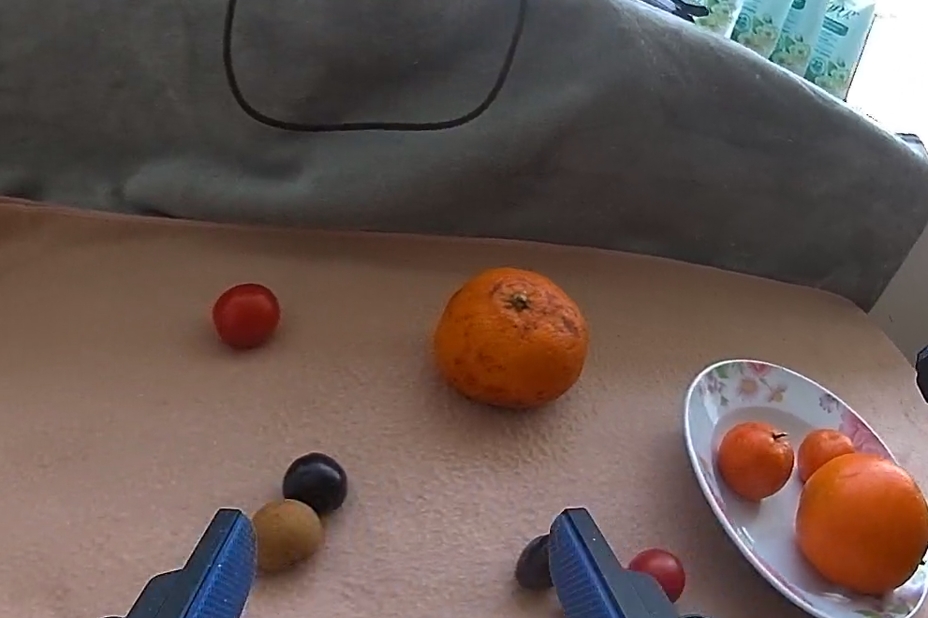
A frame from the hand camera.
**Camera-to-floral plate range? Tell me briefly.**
27.7cm or so.

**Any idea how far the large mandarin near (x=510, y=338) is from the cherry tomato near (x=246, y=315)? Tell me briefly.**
12.3cm or so.

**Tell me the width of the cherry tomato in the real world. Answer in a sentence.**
That'd be about 3.4cm.

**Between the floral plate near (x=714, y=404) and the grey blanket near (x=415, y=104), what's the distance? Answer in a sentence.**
I'd say 23.4cm.

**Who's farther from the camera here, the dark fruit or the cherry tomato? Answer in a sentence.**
The cherry tomato is the more distant one.

